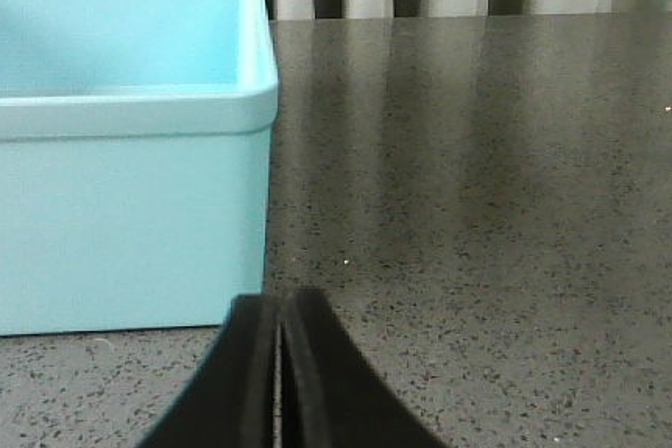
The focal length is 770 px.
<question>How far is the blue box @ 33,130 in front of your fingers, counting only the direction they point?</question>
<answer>About 14.6 cm</answer>
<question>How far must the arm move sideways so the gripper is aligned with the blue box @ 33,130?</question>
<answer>Left: 8.5 cm</answer>
